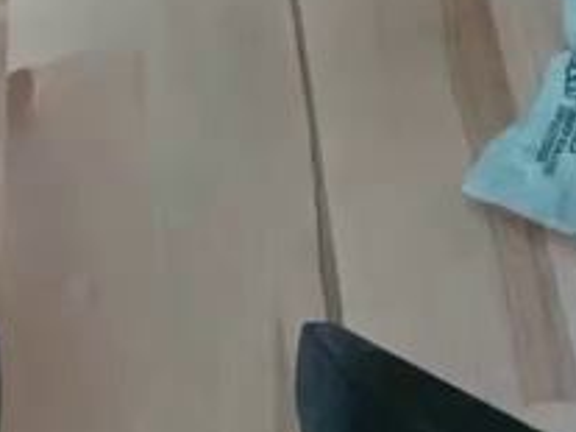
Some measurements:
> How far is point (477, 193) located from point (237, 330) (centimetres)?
6.0 cm
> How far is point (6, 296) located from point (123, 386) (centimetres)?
4.3 cm
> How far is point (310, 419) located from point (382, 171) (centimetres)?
12.0 cm
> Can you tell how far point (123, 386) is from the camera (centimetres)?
Estimated at 21.5 cm.
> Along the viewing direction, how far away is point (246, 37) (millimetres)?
241 mm or so.
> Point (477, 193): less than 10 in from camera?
yes
